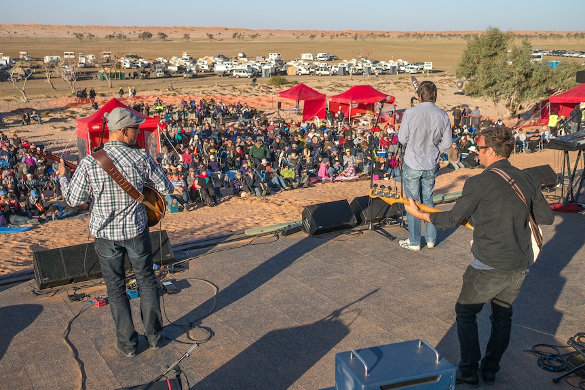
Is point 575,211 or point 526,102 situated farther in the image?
point 526,102

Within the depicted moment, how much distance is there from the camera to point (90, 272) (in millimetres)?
5914

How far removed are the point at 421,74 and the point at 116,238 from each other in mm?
52950

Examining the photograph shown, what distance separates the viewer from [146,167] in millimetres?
4129

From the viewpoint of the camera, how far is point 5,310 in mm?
5250

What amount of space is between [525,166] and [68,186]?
15.1 metres

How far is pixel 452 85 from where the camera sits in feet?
150

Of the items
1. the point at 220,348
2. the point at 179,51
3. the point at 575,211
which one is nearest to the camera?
the point at 220,348

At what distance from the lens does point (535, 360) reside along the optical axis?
4.29m

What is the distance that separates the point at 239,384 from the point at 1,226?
30.7 feet

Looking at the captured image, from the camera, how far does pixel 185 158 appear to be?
17.0 metres

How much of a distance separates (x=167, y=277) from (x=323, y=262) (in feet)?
5.63

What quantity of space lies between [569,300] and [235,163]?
1365cm

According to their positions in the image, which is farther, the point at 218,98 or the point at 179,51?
the point at 179,51

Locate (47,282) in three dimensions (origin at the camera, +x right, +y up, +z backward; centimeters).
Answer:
(-241, -86, -564)

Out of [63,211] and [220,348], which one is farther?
[63,211]

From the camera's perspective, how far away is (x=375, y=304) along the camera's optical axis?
17.4ft

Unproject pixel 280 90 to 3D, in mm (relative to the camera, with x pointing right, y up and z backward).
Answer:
(-830, 7305, -40125)

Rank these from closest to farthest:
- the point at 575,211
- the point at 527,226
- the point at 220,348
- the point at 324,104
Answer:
the point at 527,226 → the point at 220,348 → the point at 575,211 → the point at 324,104

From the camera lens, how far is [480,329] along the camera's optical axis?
4773mm

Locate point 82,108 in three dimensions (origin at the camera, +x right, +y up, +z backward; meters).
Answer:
(-11.63, 4.77, -31.80)

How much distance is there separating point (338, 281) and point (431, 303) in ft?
3.27

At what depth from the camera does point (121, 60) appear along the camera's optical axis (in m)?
55.9
